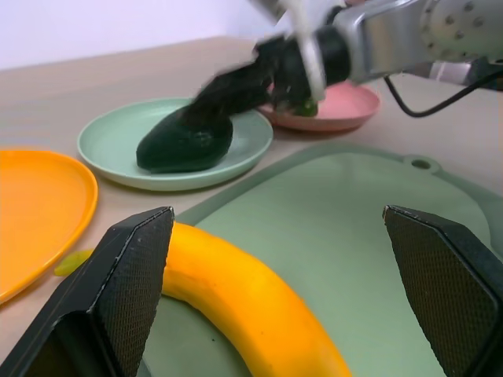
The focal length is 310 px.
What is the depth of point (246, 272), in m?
0.151
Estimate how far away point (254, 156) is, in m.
0.264
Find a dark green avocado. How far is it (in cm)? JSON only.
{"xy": [187, 141], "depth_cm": 25.9}
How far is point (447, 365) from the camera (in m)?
0.070
